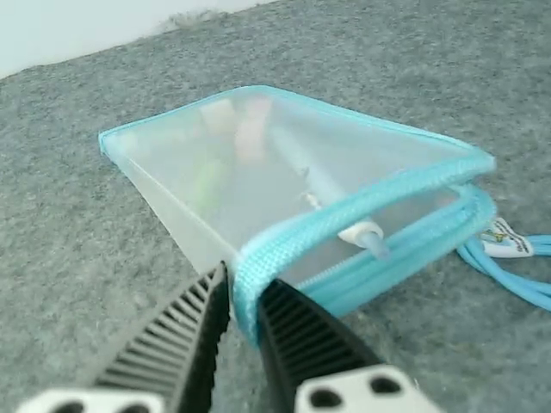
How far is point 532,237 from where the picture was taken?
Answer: 20.3 centimeters
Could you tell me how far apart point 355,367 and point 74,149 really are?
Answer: 28.8 centimeters
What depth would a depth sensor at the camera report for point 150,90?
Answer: 33.4 centimeters
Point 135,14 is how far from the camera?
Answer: 37.6 centimeters
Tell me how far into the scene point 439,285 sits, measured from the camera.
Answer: 19.5 centimeters
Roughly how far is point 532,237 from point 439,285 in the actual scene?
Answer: 5.7 centimeters
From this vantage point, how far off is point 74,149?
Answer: 30.0 centimeters
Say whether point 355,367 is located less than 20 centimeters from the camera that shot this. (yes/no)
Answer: yes
